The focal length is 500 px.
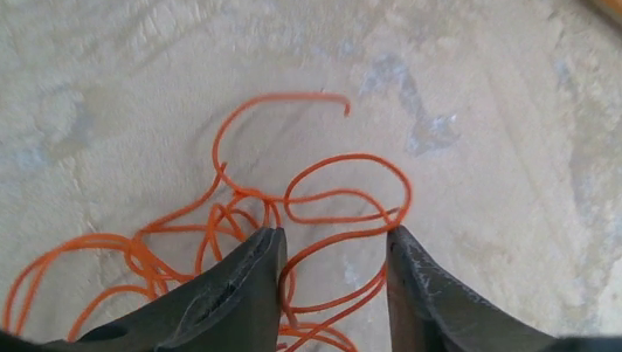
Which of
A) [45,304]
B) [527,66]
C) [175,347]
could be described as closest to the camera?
[175,347]

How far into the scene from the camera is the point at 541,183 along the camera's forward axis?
0.265m

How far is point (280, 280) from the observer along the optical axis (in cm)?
14.1

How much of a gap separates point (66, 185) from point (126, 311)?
5.0cm

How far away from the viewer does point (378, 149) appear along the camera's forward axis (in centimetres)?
23.5

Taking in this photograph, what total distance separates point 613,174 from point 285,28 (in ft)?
0.696

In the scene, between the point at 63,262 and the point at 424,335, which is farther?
the point at 63,262

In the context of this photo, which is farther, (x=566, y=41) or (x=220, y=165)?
(x=566, y=41)

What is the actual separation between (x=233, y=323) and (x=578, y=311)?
0.228 meters

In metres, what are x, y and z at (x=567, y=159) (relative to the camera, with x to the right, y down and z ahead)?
(0.148, -0.009, 0.275)

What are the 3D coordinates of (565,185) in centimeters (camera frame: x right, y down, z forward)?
(14.3, 0.5, 27.0)

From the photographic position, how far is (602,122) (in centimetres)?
29.4

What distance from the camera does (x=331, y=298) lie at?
210 mm

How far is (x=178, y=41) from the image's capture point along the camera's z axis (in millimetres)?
215

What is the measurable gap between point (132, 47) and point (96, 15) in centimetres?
1.8

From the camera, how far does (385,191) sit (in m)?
0.231

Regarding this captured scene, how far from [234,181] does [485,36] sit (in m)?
0.169

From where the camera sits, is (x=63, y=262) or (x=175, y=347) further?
(x=63, y=262)

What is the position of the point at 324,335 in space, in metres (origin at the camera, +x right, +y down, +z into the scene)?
(0.006, 0.064, 0.205)

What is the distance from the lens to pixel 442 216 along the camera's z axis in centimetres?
23.8

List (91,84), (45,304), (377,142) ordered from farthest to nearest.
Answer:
(377,142) > (91,84) > (45,304)

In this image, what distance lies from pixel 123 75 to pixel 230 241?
0.255 ft

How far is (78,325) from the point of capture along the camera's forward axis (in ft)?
0.586
